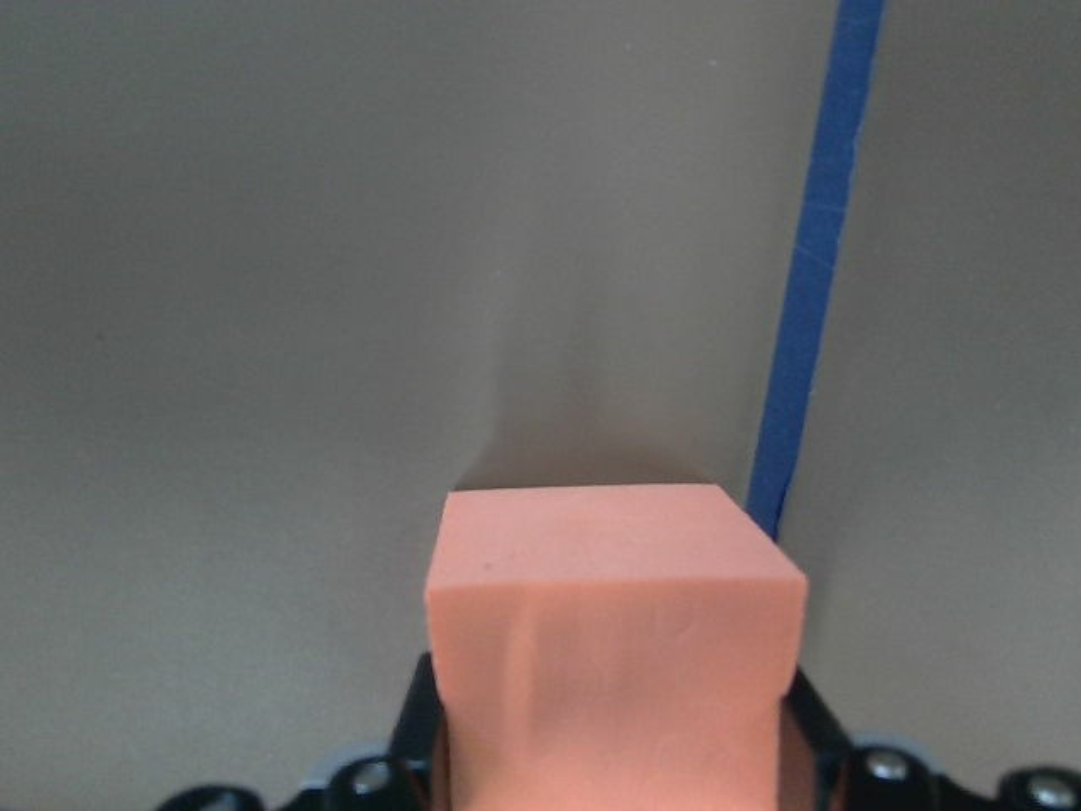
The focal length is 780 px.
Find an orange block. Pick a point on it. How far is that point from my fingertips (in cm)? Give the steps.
Where the fingertips would meet: pixel (602, 690), depth ≈ 16.0 cm
Orange block: pixel (613, 625), depth ≈ 12.9 cm
Forward = object depth − fingertip depth = 12.9 − 16.0 = -3.1 cm
Right of the fingertips ≈ -0.1 cm
Down from the fingertips ≈ -2.2 cm
Total distance = √(forward² + right² + down²) = √((-3.1)² + (-0.1)² + (-2.2)²) = 3.8 cm
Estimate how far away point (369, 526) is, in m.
0.185
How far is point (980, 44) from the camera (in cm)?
16.6
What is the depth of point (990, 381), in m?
0.180
